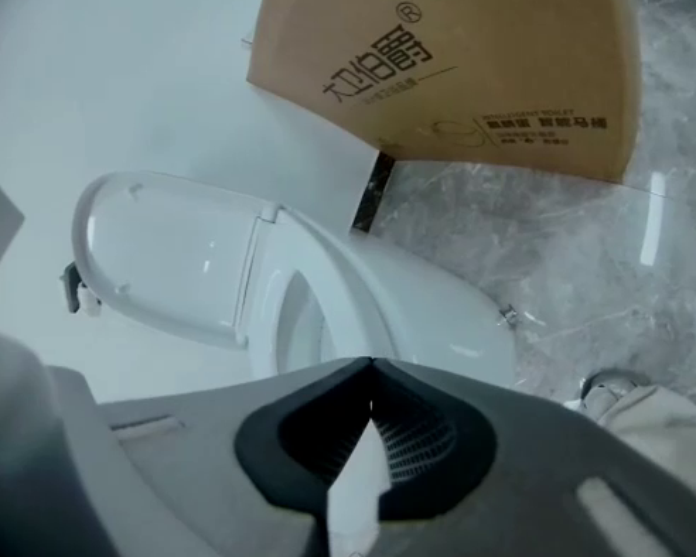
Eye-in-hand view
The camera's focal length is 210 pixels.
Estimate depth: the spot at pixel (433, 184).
0.653 meters
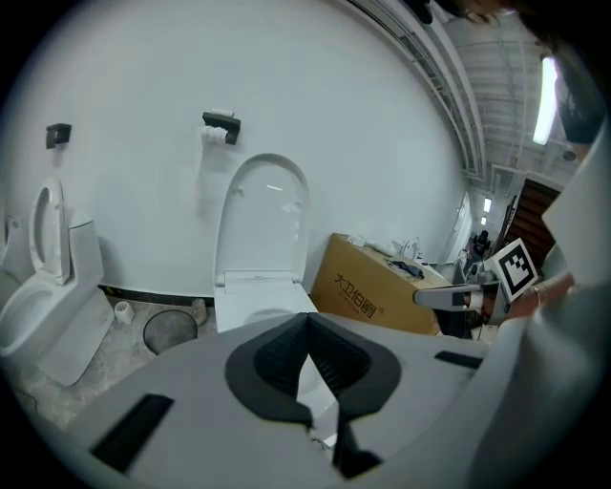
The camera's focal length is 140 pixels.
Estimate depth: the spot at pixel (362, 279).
0.754 meters
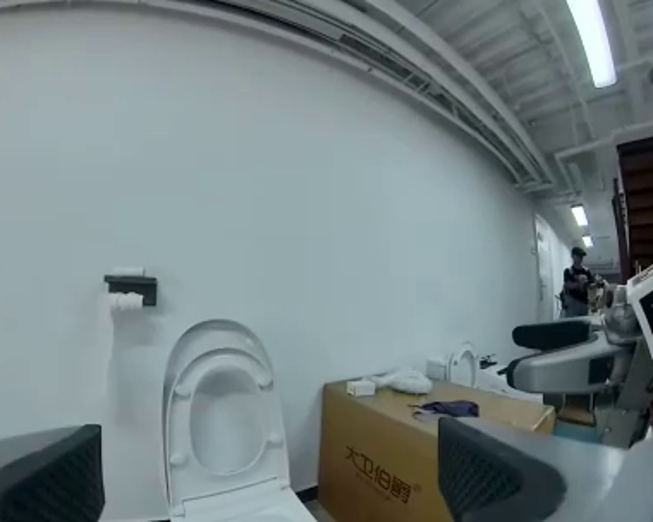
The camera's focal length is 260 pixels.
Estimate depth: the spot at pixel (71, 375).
0.569 meters
